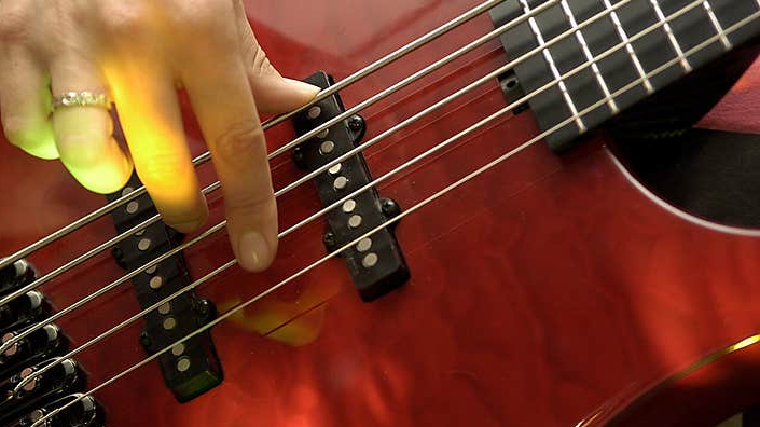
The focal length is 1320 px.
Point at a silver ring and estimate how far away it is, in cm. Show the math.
Location: (81, 99)
Edges: (52, 100), (110, 99)
Apparent size = √((110 − 52)² + (100 − 99)²) = 58 px
Real size ≈ 2.2 cm
Distance from the camera = focal length × real size ÷ apparent size = 1320 × 2.2 ÷ 58 = 50.1 cm
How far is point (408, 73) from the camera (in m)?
0.56
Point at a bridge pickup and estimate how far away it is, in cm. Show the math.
Location: (169, 315)
Edges: (128, 181), (202, 393)
Apparent size = √((202 − 128)² + (393 − 181)²) = 225 px
Real size ≈ 9.3 cm
Distance from the camera = focal length × real size ÷ apparent size = 1320 × 9.3 ÷ 225 = 54.6 cm
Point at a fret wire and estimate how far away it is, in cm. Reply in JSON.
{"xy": [551, 62], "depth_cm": 54.7}
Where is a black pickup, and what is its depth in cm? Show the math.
Location: (359, 208)
Edges: (307, 79), (385, 292)
Apparent size = √((385 − 307)² + (292 − 79)²) = 227 px
Real size ≈ 9.4 cm
Distance from the camera = focal length × real size ÷ apparent size = 1320 × 9.4 ÷ 227 = 54.7 cm
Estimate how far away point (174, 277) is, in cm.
55.4
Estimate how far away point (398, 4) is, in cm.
57.6
